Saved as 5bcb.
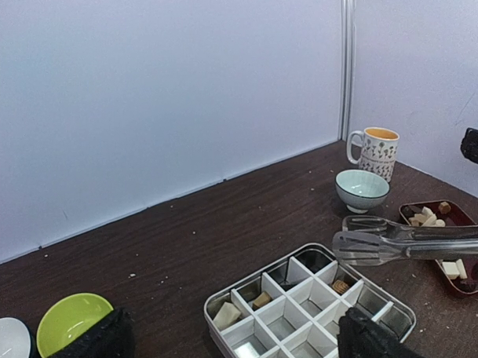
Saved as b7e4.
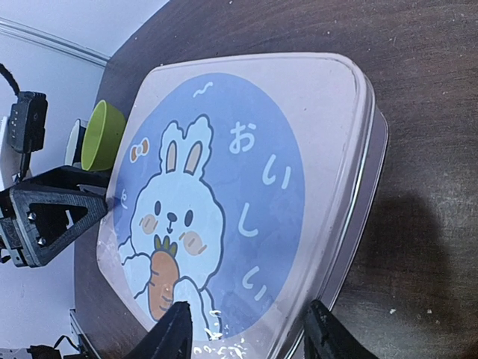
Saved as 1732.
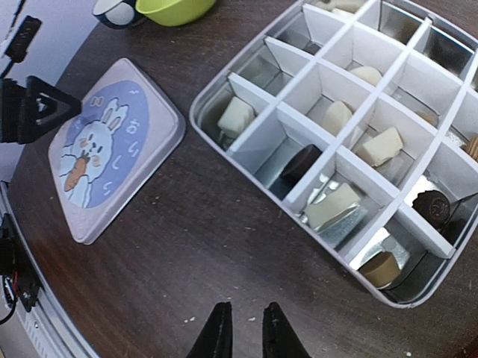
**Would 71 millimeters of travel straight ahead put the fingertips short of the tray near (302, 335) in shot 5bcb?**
Yes

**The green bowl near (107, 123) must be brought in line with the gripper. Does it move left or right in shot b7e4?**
Right

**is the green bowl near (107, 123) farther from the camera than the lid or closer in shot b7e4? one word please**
Farther

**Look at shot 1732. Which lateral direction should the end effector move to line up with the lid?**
Left

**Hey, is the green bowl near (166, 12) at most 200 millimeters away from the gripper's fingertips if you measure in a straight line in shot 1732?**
No

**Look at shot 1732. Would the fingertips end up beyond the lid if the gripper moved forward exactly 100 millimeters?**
No

